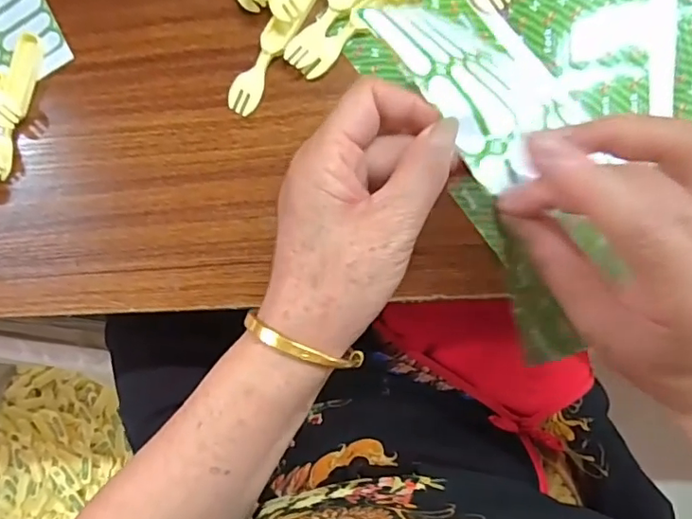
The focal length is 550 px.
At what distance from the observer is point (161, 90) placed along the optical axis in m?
0.406

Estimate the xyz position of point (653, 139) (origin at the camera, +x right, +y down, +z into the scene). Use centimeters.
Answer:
(11.8, -4.4, 22.8)

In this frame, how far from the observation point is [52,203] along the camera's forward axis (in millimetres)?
408

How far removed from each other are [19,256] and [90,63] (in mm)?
151

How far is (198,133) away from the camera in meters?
0.401

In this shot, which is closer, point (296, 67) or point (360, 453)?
point (360, 453)

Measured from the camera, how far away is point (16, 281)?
403 millimetres

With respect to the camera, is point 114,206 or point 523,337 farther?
point 114,206

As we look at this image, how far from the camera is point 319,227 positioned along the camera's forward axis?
242 millimetres

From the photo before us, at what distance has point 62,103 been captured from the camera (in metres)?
0.412

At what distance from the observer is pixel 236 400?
0.248 meters

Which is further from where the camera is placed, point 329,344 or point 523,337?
point 523,337

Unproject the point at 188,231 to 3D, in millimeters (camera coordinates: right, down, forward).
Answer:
(-112, -18, 389)

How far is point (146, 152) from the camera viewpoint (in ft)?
1.324

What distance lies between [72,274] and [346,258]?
261 mm

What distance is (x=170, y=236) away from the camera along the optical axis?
390mm

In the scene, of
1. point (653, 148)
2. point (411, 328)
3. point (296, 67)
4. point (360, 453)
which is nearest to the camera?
point (653, 148)

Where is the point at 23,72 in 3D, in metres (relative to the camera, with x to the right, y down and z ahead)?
(-0.237, -0.134, 0.409)

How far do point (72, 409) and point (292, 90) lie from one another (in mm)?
861

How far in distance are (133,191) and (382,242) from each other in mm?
235

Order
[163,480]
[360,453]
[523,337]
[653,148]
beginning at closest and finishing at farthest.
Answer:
[653,148], [163,480], [523,337], [360,453]

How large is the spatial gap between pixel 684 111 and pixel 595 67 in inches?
2.32

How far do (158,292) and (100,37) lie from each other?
0.189 metres
